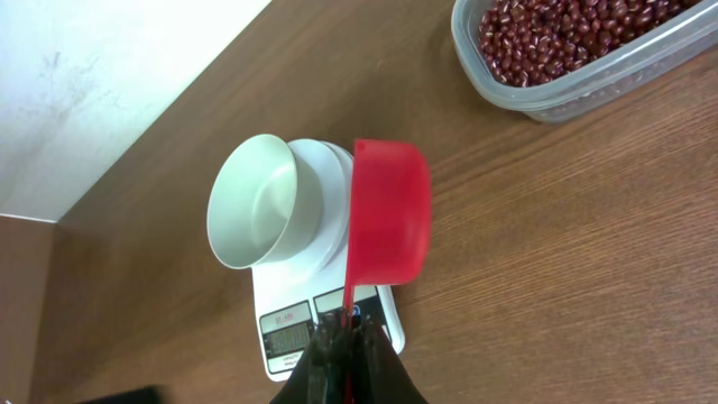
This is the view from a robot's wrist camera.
Robot, how far forward along the gripper's pointing direction is the scale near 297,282 from your fingertips in centimeters? No need to be exact. Write numbers in words.
Twenty centimetres
How far do I need to slide sideways to line up with the scale in centimeters? No need to be exact. Write numbers in words.
Left six centimetres
Q: in the gripper's frame, how should the end effector translate to align with the scoop near 389,211 in centimeters? No need to be exact. Write numbers in words.
Right one centimetre, up three centimetres
how much further does the gripper need to advance to be level with the scoop near 389,211
Answer in centimeters. No need to be exact. Write numbers in words.
Two centimetres
